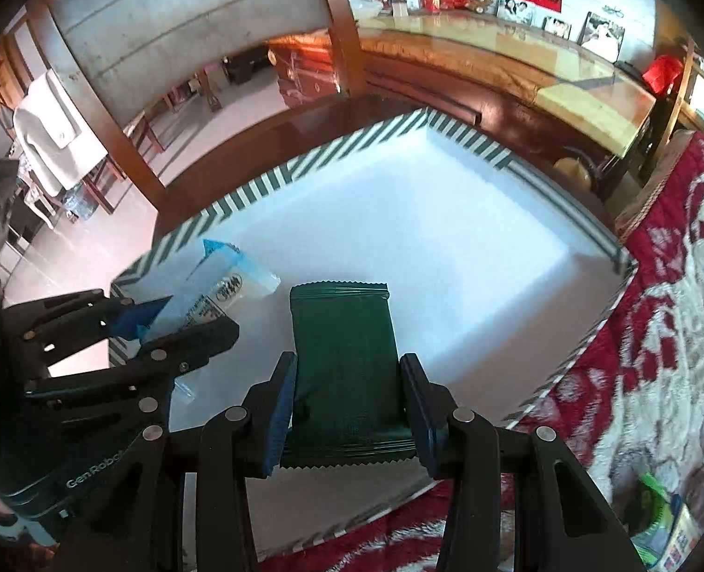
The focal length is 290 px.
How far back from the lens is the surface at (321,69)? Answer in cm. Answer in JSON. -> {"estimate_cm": 79.4}
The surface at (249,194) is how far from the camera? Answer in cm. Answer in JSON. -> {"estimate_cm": 20.7}
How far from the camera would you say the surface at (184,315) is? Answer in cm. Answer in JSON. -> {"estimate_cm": 13.4}
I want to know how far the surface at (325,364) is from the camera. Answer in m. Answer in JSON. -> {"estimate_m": 0.120}
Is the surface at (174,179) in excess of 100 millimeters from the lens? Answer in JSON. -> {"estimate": true}
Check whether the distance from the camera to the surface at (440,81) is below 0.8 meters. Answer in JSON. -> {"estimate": true}
